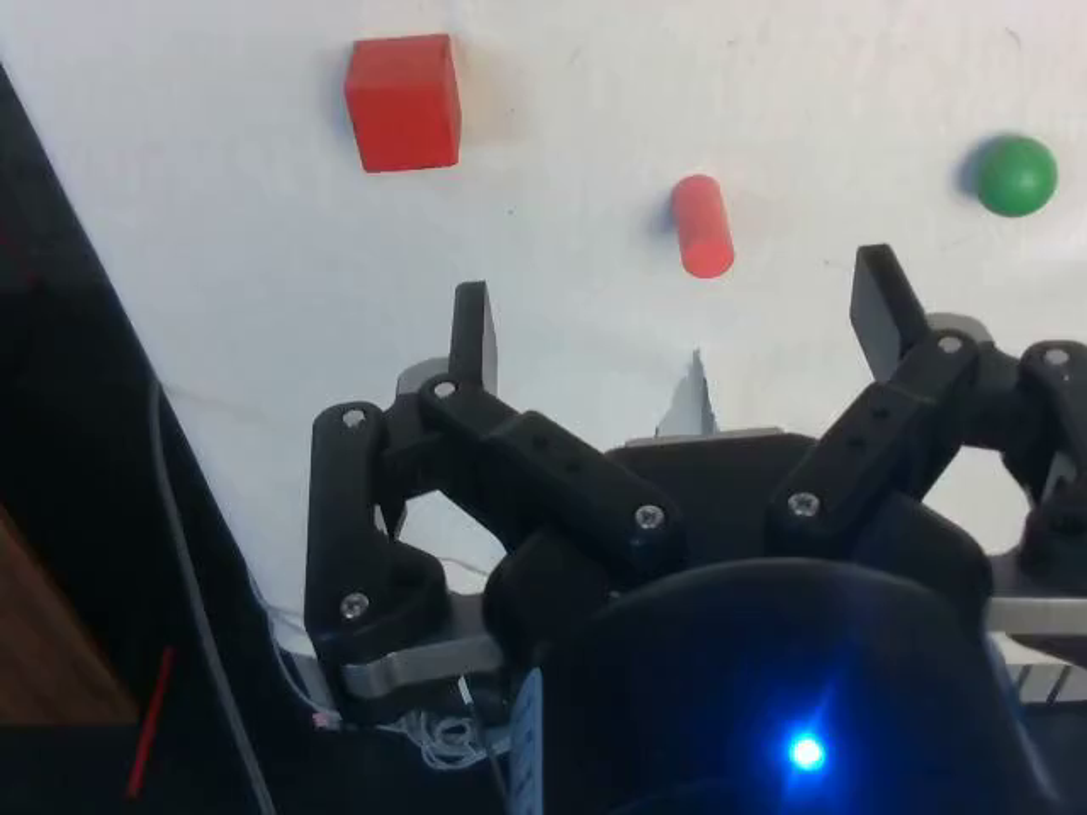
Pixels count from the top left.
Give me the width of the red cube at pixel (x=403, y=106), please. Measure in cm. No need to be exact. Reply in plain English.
The red cube at pixel (x=403, y=106): about 6 centimetres.
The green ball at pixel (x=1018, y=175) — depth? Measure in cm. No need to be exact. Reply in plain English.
57 centimetres or so.
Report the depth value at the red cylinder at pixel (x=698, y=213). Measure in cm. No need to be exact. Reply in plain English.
58 centimetres, roughly.
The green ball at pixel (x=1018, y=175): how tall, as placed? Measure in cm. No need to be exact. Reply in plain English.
It stands 4 centimetres high.
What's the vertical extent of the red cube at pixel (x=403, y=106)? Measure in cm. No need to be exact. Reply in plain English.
It stands 5 centimetres high.
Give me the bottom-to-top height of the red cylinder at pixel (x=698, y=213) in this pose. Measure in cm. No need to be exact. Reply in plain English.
It stands 6 centimetres high.
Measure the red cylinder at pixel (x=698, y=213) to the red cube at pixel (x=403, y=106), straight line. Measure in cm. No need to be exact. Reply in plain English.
The distance is about 17 centimetres.
